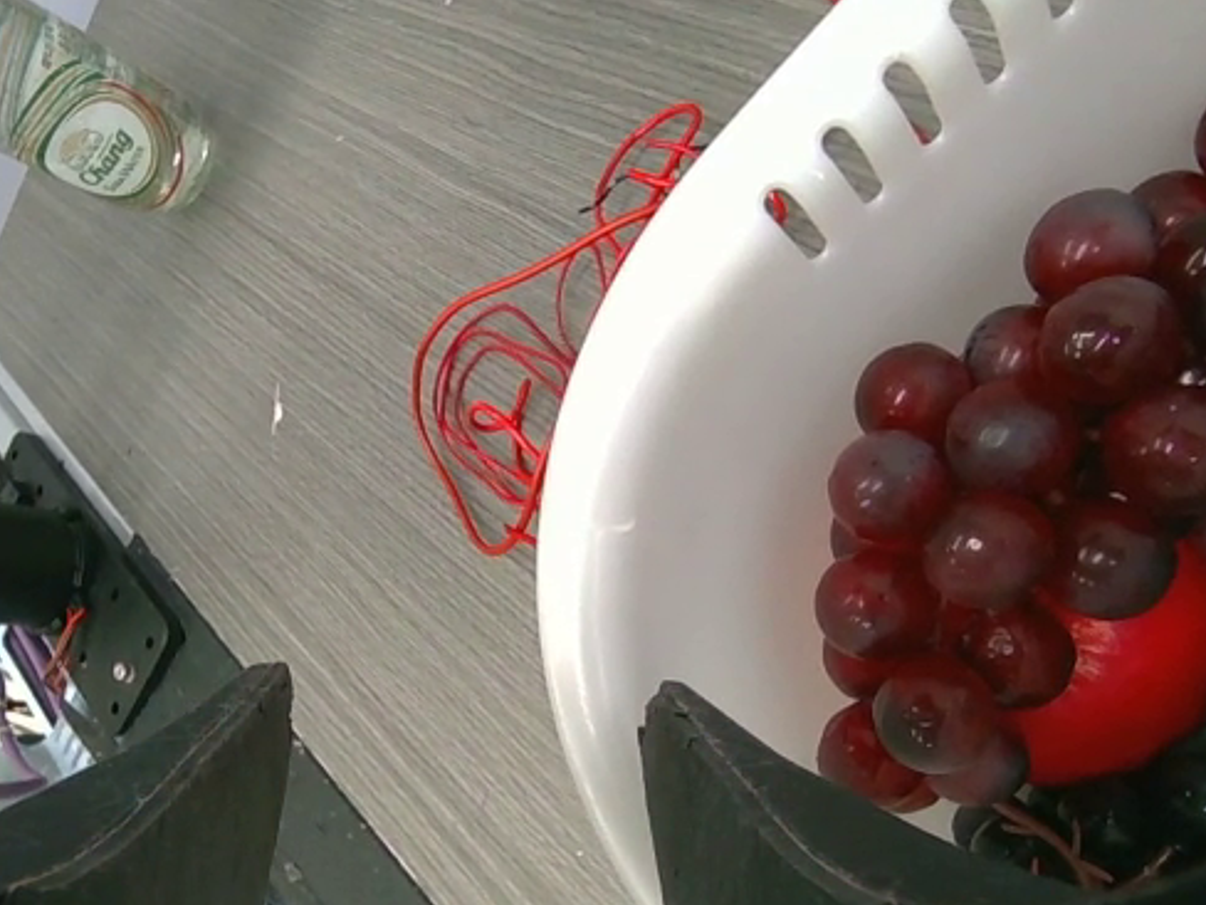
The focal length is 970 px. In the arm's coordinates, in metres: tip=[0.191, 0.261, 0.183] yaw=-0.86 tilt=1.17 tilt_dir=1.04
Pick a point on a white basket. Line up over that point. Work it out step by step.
White basket: pixel (705, 419)
Going straight down, the gripper lands at: (540, 701)
Offset right in the picture ≈ 0.028 m
Offset up in the picture ≈ 0.048 m
Picture right, in the arm's axes = (cos(yaw), sin(yaw)) = (cos(-0.86), sin(-0.86)) = (0.652, -0.758)
Picture up, in the arm's axes = (-sin(yaw), cos(yaw)) = (0.758, 0.652)
Move = offset right × picture right + offset up × picture up = 0.028 × (0.652, -0.758) + 0.048 × (0.758, 0.652) = (0.055, 0.010) m
Target = tip + move = (0.191, 0.261) + (0.055, 0.010) = (0.246, 0.271) m
Length of the move = √(0.055² + 0.010²) = 0.056 m
Already lined up (within 0.02 m)? 0.056 ≥ 0.02, so no
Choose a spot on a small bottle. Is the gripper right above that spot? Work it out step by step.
Small bottle: pixel (1, 70)
Going straight down, the gripper lands at: (540, 701)
Offset right in the picture ≈ -0.291 m
Offset up in the picture ≈ 0.275 m
Picture right, in the arm's axes = (cos(yaw), sin(yaw)) = (cos(-0.86), sin(-0.86)) = (0.652, -0.758)
Picture up, in the arm's axes = (-sin(yaw), cos(yaw)) = (0.758, 0.652)
Move = offset right × picture right + offset up × picture up = -0.291 × (0.652, -0.758) + 0.275 × (0.758, 0.652) = (0.019, 0.400) m
Target = tip + move = (0.191, 0.261) + (0.019, 0.400) = (0.210, 0.661) m
Length of the move = √(0.019² + 0.400²) = 0.400 m
Lined up (within 0.02 m)? 0.400 ≥ 0.02, so no
